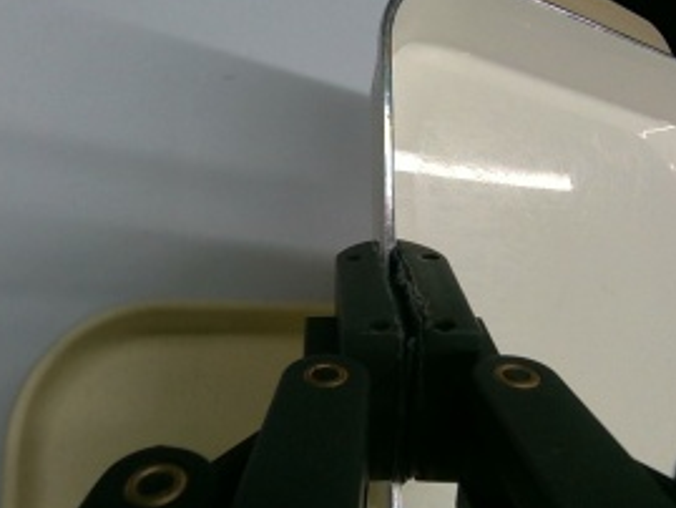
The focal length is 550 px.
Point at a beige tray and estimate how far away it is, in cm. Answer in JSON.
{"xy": [147, 378], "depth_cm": 15.2}
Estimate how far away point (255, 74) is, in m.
0.216
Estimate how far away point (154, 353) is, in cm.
15.5
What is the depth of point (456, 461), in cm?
8.0
